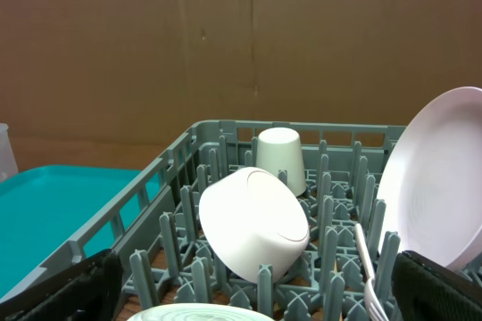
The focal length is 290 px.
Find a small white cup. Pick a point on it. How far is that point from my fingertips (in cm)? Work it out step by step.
Where the fingertips would meet: at (256, 265), depth ≈ 9.5 cm
Small white cup: at (278, 157), depth ≈ 39.0 cm
Ahead = object depth − fingertip depth = 39.0 − 9.5 = 29.5 cm
Right of the fingertips ≈ 2.9 cm
Down from the fingertips ≈ -3.7 cm
Distance = √(ahead² + right² + down²) = √(29.5² + 2.9² + (-3.7)²) = 29.9 cm
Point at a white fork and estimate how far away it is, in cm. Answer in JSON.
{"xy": [368, 264], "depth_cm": 29.1}
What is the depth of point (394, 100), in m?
0.547
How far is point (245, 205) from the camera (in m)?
0.251
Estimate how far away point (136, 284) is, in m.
0.248
